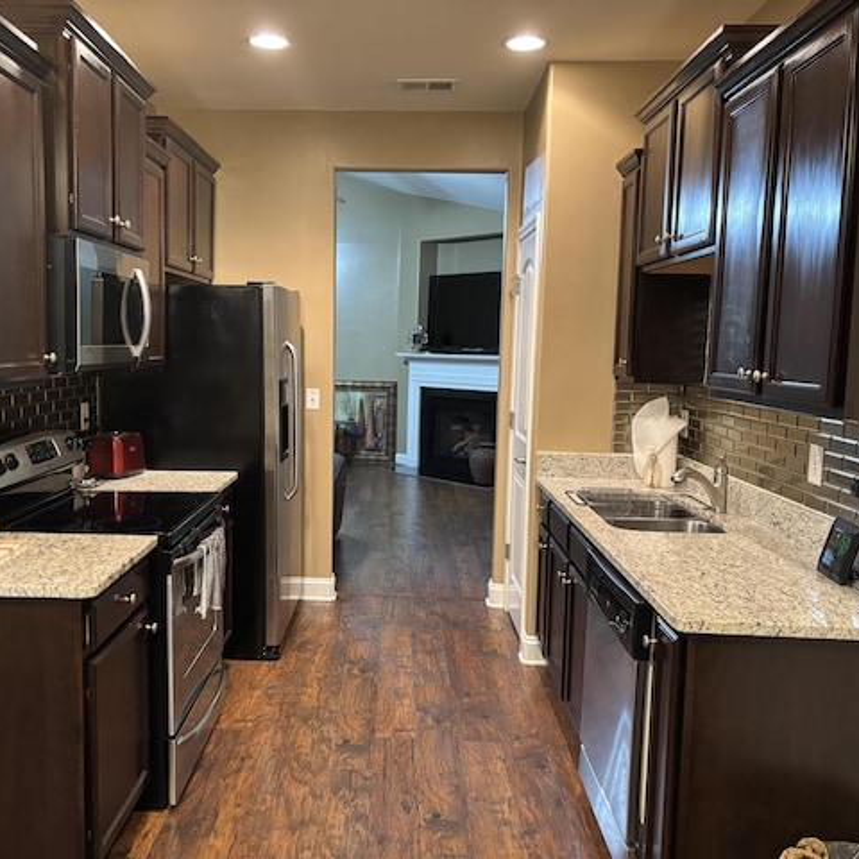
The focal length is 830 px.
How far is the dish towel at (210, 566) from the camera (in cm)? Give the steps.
Opposite edges: (216, 528), (212, 611)
Real span ≈ 30.0 cm
Apparent span = √((216 - 212)² + (611 - 528)²) = 83 px
Distance = focal length · real span / apparent span = 830 · 30.0 / 83 = 300.0 cm
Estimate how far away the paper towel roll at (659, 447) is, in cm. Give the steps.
Opposite edges: (666, 396), (643, 486)
Real span ≈ 38.6 cm
Apparent span = √((666 - 643)² + (486 - 396)²) = 93 px
Distance = focal length · real span / apparent span = 830 · 38.6 / 93 = 344.5 cm
